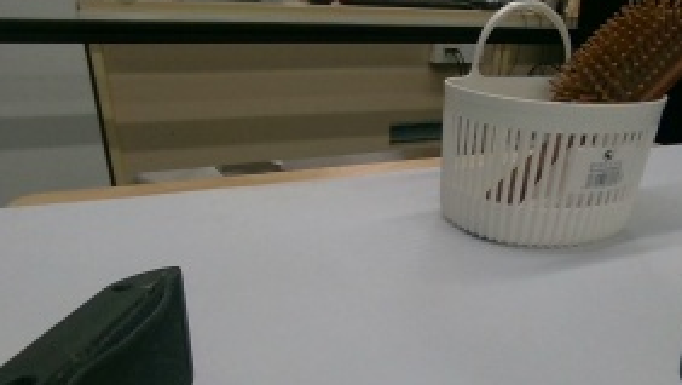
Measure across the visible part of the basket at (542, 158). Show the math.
Real size ~ 14.6 cm
Edge pixels: (445, 99), (645, 164)
Size in the image = sqrt((645 - 445)**2 + (164 - 99)**2) = 210 px
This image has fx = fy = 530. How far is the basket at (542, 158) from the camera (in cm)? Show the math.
Distance from the camera = focal length * real size / size in the image = 530 * 14.6 / 210 = 36.8 cm
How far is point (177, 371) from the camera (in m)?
0.086
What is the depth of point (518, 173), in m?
0.346
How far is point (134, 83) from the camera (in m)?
1.290
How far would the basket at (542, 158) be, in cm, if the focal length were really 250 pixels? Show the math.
Distance from the camera = focal length * real size / size in the image = 250 * 14.6 / 210 = 17.4 cm
